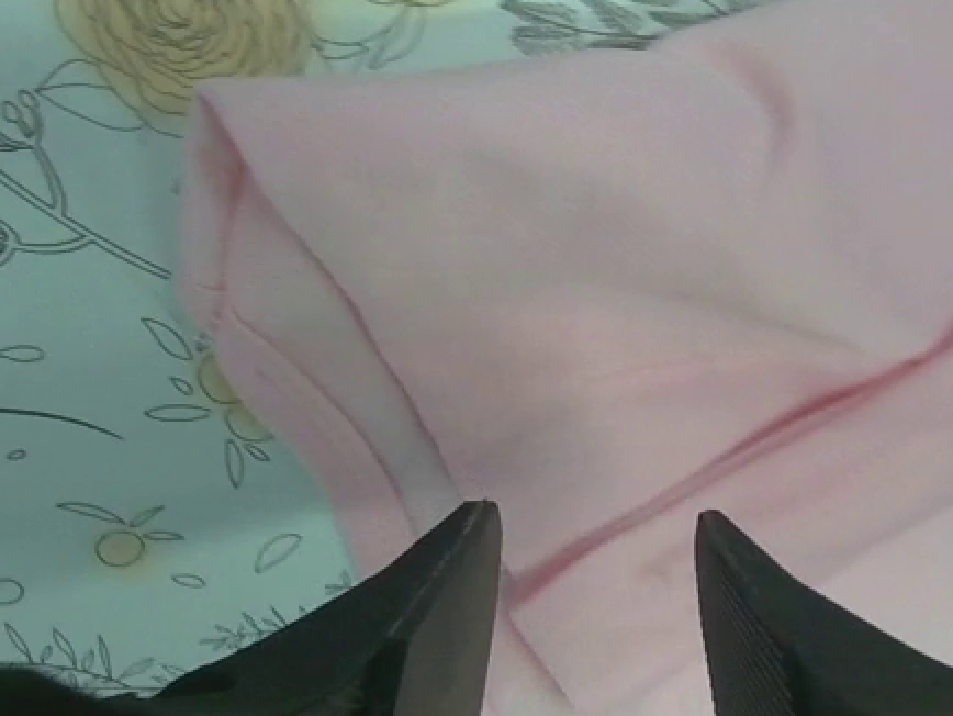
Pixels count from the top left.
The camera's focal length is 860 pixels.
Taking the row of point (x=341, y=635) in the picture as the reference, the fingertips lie above it.
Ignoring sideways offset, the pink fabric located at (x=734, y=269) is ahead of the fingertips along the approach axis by 5.9 centimeters.
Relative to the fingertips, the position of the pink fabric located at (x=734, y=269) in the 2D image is higher.
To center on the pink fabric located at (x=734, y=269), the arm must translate right.
